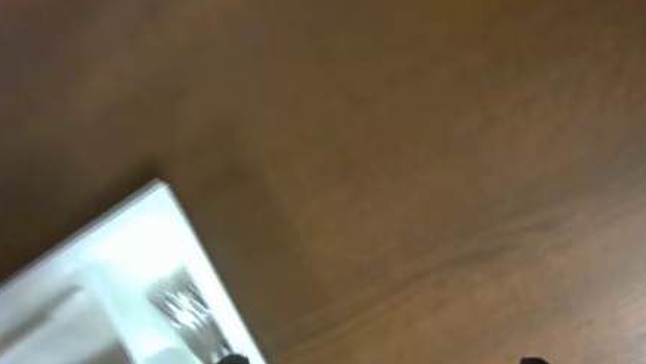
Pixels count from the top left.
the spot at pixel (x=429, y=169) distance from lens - 0.35 meters
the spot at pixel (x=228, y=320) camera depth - 0.35 meters
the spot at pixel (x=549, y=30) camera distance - 0.33 meters
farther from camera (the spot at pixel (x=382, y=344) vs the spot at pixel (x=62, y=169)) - The spot at pixel (x=62, y=169)
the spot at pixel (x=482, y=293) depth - 0.34 meters
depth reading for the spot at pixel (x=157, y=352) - 0.39 meters
